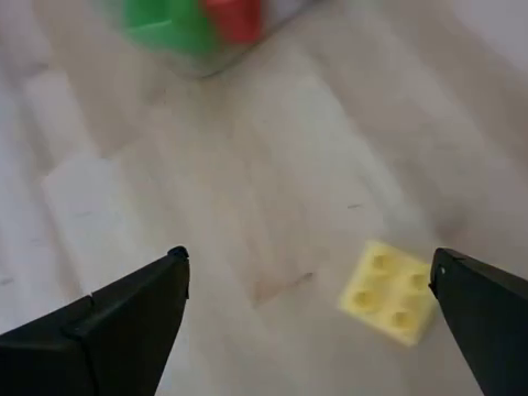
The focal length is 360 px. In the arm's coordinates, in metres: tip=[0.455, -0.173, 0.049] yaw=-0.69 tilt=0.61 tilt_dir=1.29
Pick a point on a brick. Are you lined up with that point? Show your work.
Brick: pixel (389, 292)
Where the gripper would land if lowered straight down: (337, 267)
Offset right in the picture: about 0.023 m
Offset up in the picture: about -0.011 m
Picture right, in the arm's axes = (cos(yaw), sin(yaw)) = (cos(-0.69), sin(-0.69)) = (0.771, -0.637)
Picture up, in the arm's axes = (-sin(yaw), cos(yaw)) = (0.637, 0.771)
Move = offset right * picture right + offset up * picture up = 0.023 * (0.771, -0.637) + (-0.011) * (0.637, 0.771) = (0.011, -0.023) m
New position = tip + move = (0.455, -0.173) + (0.011, -0.023) = (0.466, -0.196) m
Length of the move = sqrt(0.011^2 + (-0.023)^2) = 0.025 m
Lined up (within 0.02 m)? 0.025 >= 0.02, so no
